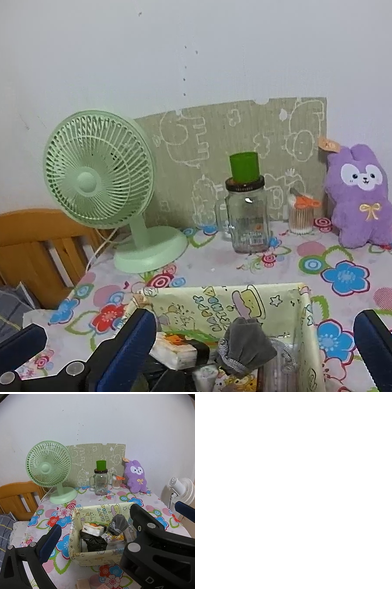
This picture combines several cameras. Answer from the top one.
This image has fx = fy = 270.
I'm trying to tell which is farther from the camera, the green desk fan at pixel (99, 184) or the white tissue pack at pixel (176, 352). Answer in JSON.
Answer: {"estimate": "green desk fan"}
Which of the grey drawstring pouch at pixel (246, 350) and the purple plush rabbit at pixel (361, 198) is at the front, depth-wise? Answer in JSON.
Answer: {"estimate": "grey drawstring pouch"}
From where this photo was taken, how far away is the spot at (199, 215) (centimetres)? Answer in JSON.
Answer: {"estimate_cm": 66.5}
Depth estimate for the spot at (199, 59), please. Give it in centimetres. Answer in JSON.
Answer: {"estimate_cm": 53.8}
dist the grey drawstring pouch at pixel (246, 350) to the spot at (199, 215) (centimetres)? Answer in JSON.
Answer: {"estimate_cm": 46.0}
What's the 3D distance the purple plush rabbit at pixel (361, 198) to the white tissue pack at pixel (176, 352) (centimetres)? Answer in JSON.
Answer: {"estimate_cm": 42.5}
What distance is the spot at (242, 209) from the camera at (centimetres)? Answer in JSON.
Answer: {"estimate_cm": 47.6}
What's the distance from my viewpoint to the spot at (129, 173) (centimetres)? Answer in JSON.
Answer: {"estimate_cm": 41.8}
